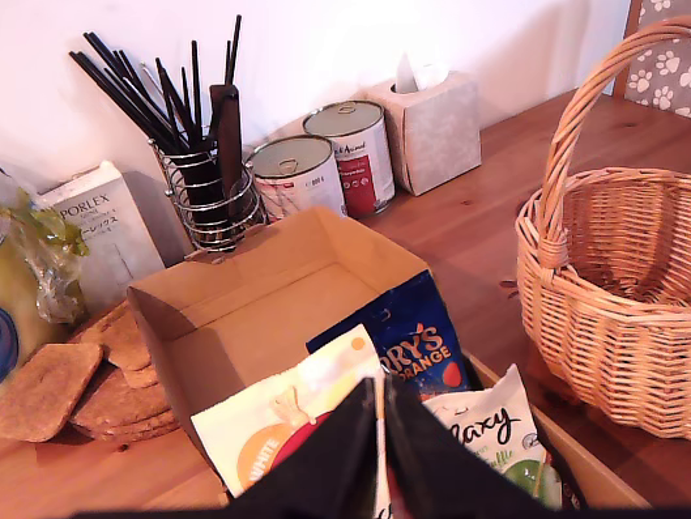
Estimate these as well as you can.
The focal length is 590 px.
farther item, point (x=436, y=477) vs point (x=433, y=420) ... point (x=433, y=420)
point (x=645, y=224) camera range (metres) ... 0.508
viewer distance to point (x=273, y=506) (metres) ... 0.080
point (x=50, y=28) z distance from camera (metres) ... 0.584
